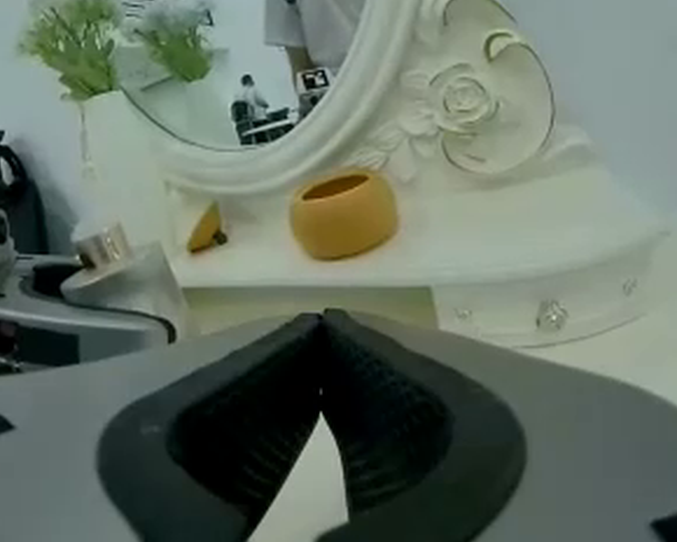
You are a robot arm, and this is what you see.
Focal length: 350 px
When you look at this photo, can you tell me which of the two, the spot at column 208, row 302 or the spot at column 253, row 171, is positioned farther away from the camera that took it?
=> The spot at column 208, row 302.
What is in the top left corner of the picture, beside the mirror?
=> It is a bunch of green plants or flowers, with its reflection showing in the mirror.
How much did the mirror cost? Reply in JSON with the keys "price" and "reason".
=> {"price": null, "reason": "The photo doesn't show what the mirror cost."}
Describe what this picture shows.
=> A gripper with dark, textured fingers points toward a white dressing table that has an ornate mirror and a rounded yellow-orange container on it.
How far into the scene is the point at column 103, row 244, counting from the camera? Use centimeters.
=> 18.5 cm.
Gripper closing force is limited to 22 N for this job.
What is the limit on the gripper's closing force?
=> 22 N
